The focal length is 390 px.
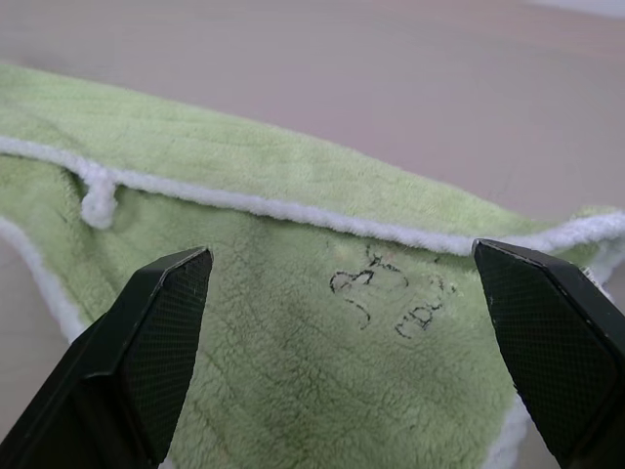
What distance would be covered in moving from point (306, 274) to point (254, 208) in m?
0.042

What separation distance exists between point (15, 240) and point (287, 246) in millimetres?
123

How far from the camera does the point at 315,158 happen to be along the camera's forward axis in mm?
209

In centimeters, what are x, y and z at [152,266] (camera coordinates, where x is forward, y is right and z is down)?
(8.0, -3.2, 0.7)

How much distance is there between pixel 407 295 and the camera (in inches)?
6.06

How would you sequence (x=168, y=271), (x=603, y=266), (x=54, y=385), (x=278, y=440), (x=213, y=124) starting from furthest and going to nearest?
(x=213, y=124), (x=603, y=266), (x=278, y=440), (x=168, y=271), (x=54, y=385)

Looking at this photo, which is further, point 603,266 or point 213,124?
point 213,124

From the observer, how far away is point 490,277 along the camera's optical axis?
0.307 ft

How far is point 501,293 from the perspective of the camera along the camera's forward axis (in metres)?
0.088

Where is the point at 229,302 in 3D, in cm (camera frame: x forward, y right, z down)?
(15.1, -3.1, 2.7)

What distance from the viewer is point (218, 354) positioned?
13.6 cm

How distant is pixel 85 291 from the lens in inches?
5.94

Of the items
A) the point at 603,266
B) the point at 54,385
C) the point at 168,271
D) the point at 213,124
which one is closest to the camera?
the point at 54,385

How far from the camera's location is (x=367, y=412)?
0.123 meters

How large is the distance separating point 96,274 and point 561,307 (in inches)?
6.34

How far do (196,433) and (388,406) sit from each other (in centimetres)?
6.1

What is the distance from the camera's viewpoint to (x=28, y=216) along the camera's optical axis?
0.176 metres

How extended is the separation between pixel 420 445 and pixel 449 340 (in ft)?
0.127

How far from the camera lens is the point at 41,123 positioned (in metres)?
0.229

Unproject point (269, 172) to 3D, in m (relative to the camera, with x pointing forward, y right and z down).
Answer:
(0.205, -0.021, -0.033)

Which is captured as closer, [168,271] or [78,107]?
[168,271]

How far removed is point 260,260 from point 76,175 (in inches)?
4.36
